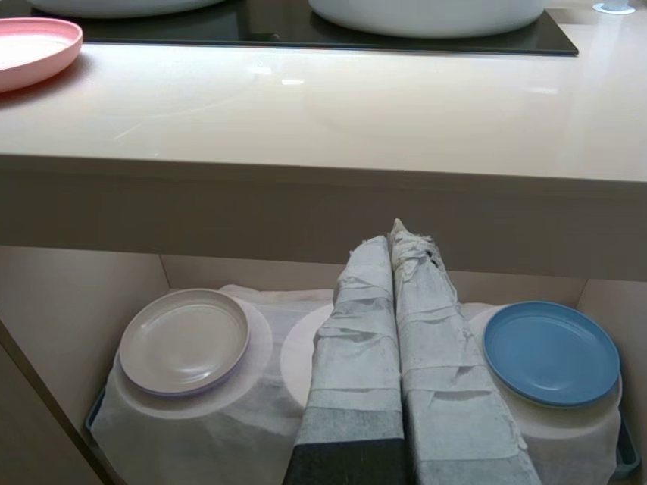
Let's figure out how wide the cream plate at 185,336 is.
I'd say 18.8 cm.
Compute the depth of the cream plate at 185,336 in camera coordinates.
75.9 cm or so.
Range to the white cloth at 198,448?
67.4 cm from the camera.
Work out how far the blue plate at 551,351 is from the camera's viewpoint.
The depth is 74.0 cm.
